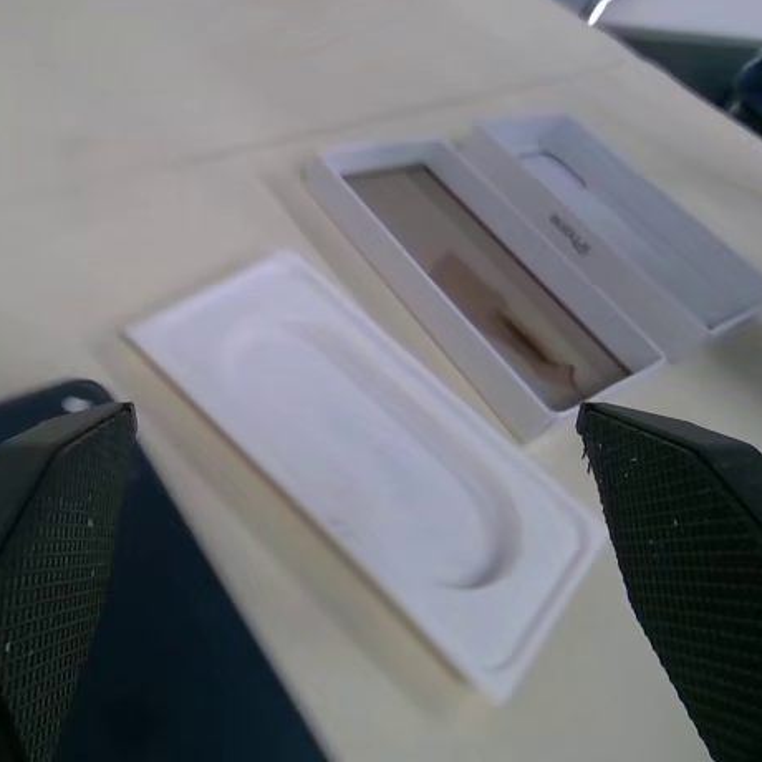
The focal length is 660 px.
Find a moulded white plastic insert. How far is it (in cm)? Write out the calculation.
Pixel: (477, 545)
Edges: (199, 292), (554, 618)
Size in pixels = √((554 − 199)² + (618 − 292)²) = 482 px
Physical size ≈ 17.9 cm
Distance = focal length × physical size ÷ size in pixels = 660 × 17.9 ÷ 482 = 24.5 cm
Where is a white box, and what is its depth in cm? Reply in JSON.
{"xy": [516, 390], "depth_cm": 27.0}
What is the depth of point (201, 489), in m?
0.216
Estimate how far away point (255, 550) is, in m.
0.208
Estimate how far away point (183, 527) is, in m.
0.202
